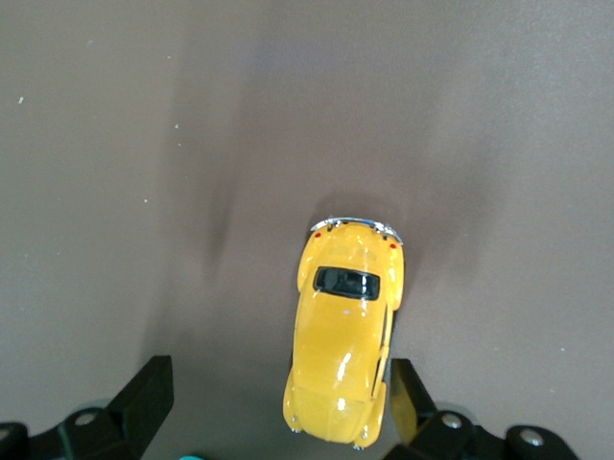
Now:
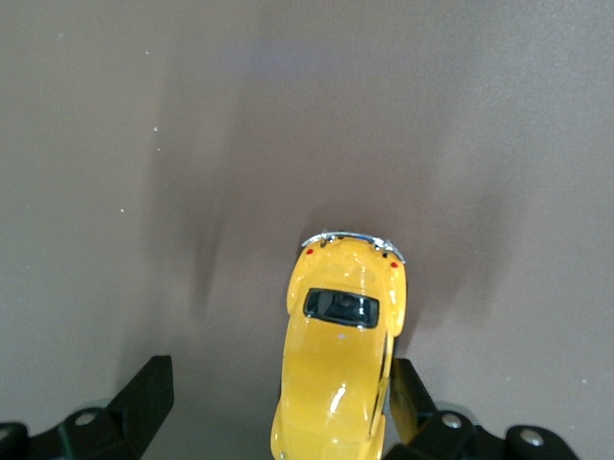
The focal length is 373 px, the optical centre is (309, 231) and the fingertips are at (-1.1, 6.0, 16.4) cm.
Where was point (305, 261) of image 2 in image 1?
[314, 243]
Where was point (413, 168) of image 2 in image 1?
[409, 160]
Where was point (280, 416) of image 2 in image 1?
[292, 384]
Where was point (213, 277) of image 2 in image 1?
[228, 261]
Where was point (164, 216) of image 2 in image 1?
[183, 205]
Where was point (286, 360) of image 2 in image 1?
[298, 332]
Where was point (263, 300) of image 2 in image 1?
[274, 281]
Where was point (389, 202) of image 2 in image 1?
[388, 190]
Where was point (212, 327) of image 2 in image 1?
[227, 307]
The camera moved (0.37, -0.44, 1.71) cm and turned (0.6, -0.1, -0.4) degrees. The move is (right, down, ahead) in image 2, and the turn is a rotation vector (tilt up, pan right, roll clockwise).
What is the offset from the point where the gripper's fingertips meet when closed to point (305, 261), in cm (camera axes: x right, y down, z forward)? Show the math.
Match in image 1: (314, 243)
Lens distortion: small
With the camera's turn undone = (314, 243) rotated by (-0.6, 0.1, 0.4) degrees = (315, 247)
Disparity in y = 247 - 261 = -14 px
Pixels from centre = 247 - 231 = 16 px
Depth = (focal length · move down - pixels from centre · move ahead) / disparity = (373 · (-0.44) - 16 · 1.71) / (-14) = (-164.12 - 27.36) / (-14) = -191.48 / (-14) = 13.7 cm
Right of the camera = (x - centre x) · depth / focal length = (305 - 309) · 13.7 / 373 = -0.1 cm
Down from the camera = (y - centre y) · depth / focal length = (261 - 231) · 13.7 / 373 = 1.1 cm
From the fingertips = (right, down, depth) - fingertips = (-0.1, 1.1, 13.7) - (-1.1, 6.0, 16.4) = (1.0, -4.9, -2.7) cm
Between the fingers? no
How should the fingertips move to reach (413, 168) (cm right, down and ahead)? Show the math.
Match in image 1: (409, 160)
Lens distortion: small
With the camera's turn undone = (409, 160) rotated by (-0.6, 0.1, 0.4) degrees = (410, 165)
Disparity in x = 410 - 413 = -3 px, too small to triangulate
Depth by eye ≈ 14.5 cm
Right of the camera = (x - centre x) · depth / focal length = (413 - 309) · 14.5 / 373 = 4.0 cm
Down from the camera = (y - centre y) · depth / focal length = (168 - 231) · 14.5 / 373 = -2.4 cm
From the fingertips = (right, down, depth) - fingertips = (4.0, -2.4, 14.5) - (-1.1, 6.0, 16.4) = (5.1, -8.4, -1.9) cm
Between the fingers? no
